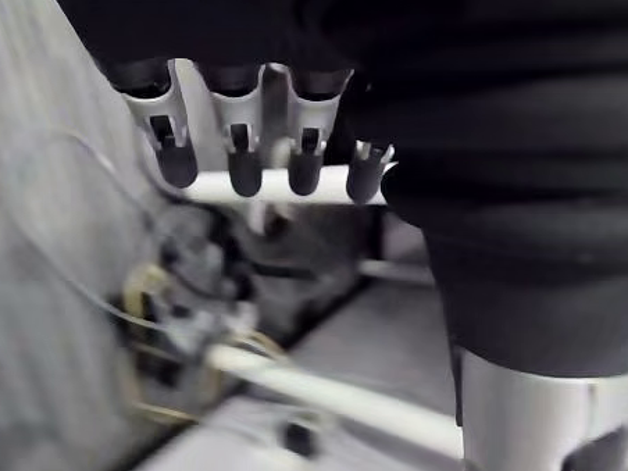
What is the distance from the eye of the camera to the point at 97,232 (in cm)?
73.7

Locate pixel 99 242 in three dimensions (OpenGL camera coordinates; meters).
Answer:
(-0.392, -0.012, -0.741)

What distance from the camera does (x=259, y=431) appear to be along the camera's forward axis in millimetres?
764

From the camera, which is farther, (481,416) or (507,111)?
(481,416)

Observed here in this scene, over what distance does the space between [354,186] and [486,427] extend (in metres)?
0.09

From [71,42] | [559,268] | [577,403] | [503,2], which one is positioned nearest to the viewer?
[503,2]

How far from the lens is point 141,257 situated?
81.5 centimetres

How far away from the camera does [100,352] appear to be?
75.9 cm

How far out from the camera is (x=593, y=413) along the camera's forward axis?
105 mm

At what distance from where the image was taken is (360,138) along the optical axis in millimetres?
83

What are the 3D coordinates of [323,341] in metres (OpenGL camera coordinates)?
(0.025, -0.281, -1.103)

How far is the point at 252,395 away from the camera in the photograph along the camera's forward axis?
855mm

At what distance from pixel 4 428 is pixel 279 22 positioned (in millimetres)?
823

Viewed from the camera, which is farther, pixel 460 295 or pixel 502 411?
pixel 502 411

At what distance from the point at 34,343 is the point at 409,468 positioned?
2.176ft

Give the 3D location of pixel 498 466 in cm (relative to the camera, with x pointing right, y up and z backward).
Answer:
(5.3, -6.7, -12.1)

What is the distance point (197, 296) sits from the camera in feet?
2.68

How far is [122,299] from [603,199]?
0.84m

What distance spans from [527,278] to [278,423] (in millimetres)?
784

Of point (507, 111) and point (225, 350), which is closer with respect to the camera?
point (507, 111)

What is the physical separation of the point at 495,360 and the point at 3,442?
32.16 inches

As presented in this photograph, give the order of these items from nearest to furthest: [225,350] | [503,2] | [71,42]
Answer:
[503,2] → [71,42] → [225,350]

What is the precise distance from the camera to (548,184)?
0.227ft
